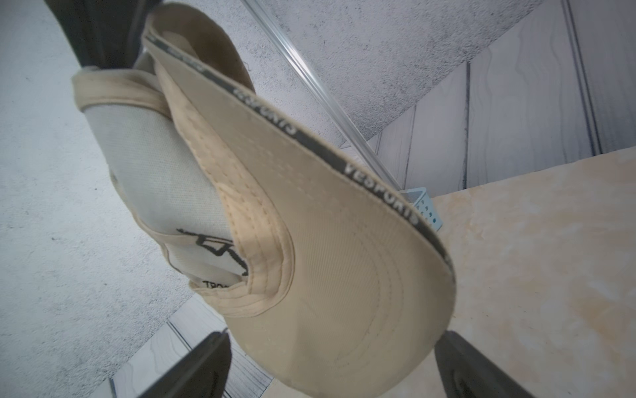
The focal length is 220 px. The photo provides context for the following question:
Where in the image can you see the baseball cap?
[326,276]

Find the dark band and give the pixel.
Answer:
(378, 195)

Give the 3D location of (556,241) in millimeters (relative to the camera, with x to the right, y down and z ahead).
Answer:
(270, 33, 260)

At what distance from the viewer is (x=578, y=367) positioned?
177 mm

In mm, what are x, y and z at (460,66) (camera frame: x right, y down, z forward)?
(259, -260, 428)

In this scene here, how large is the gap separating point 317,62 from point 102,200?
579 millimetres

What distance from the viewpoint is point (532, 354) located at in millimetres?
202

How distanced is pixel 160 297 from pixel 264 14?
2.259 feet

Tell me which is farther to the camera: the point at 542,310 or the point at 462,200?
the point at 462,200

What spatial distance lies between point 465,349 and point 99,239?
59.8 centimetres

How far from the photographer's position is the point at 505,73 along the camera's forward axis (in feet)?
1.237

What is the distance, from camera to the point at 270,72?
61.0cm

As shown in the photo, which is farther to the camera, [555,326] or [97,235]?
[97,235]

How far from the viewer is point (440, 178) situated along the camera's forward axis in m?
0.554

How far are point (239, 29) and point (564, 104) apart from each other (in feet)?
2.317

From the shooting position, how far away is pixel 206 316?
48.4 centimetres

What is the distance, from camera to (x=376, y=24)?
1.544ft

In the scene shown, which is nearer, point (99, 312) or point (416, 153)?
point (99, 312)

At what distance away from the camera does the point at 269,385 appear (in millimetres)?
439
